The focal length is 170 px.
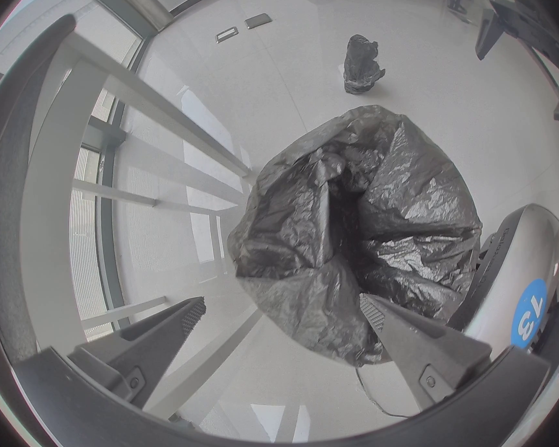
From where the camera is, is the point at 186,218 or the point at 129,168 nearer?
the point at 186,218

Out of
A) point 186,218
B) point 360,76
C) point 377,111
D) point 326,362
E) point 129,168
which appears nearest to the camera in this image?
point 377,111

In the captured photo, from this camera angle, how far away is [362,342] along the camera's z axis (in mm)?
119

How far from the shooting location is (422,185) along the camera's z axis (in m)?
0.12

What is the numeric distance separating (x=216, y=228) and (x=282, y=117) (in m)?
0.35

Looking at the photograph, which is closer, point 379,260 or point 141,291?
point 379,260

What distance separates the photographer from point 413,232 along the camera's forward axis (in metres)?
0.14

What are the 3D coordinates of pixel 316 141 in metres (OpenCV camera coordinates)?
(0.033, -0.072, 0.137)

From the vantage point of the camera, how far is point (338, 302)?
12.0 centimetres

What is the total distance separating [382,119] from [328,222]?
0.11 meters

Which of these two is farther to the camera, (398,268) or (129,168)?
(129,168)

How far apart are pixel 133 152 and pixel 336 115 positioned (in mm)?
827

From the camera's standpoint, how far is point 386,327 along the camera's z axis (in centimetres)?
6.7

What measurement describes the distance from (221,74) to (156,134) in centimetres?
35.5

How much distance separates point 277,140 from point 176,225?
15.34 inches

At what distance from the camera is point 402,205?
13.9cm

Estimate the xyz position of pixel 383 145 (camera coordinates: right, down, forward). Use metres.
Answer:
(0.093, -0.069, 0.126)

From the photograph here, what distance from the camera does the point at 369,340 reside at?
0.12 metres

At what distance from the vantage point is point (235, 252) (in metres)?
0.15

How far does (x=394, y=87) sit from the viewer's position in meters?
0.33

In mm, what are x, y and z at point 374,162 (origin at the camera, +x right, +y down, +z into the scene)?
(89, -57, 139)

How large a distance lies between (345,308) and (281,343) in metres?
0.34

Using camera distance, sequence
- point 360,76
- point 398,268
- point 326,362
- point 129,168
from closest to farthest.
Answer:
point 398,268 → point 360,76 → point 326,362 → point 129,168
